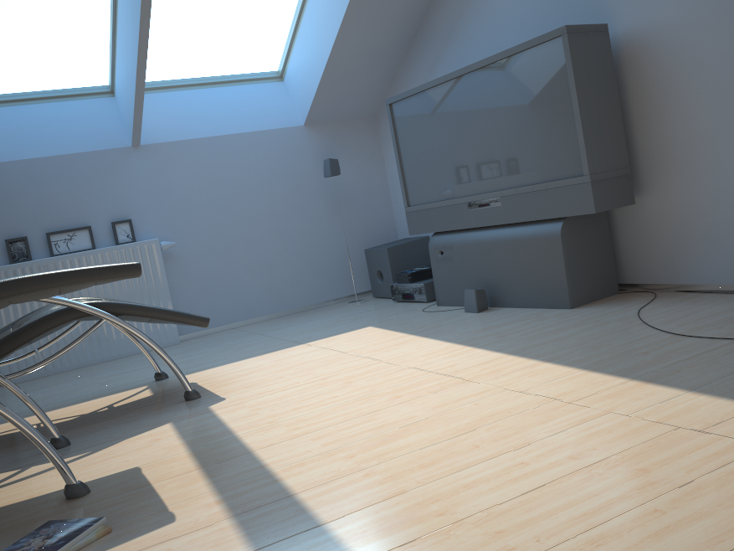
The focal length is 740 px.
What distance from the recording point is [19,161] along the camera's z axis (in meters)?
5.20

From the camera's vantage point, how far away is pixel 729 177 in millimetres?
3489

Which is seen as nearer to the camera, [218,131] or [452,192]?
[452,192]

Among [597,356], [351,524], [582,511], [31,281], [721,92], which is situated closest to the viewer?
[582,511]

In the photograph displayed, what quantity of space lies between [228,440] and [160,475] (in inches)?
12.2

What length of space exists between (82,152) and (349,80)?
2063 millimetres

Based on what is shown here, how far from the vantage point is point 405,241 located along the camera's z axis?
19.3 ft

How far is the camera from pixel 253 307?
5934 millimetres

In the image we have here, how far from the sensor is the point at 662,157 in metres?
3.81

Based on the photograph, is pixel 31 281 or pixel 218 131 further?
pixel 218 131

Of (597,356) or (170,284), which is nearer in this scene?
(597,356)

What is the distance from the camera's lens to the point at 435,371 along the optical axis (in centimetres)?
314

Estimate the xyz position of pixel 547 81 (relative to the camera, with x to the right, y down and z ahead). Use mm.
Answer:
(946, -1014, 3860)

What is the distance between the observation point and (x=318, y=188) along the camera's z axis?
618 centimetres

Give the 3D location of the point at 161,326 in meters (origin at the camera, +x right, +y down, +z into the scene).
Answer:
(-1.52, 0.37, 5.50)

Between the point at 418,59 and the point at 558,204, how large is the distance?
7.29 feet

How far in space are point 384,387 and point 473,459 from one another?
1026 millimetres

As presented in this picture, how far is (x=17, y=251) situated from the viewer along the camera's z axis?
516 centimetres

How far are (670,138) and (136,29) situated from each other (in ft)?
10.5

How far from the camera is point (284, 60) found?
6156 millimetres

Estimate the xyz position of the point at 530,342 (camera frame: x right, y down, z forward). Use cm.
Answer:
(74, 30, 336)

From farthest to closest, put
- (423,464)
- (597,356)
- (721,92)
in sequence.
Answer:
1. (721,92)
2. (597,356)
3. (423,464)

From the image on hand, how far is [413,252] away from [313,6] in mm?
2002
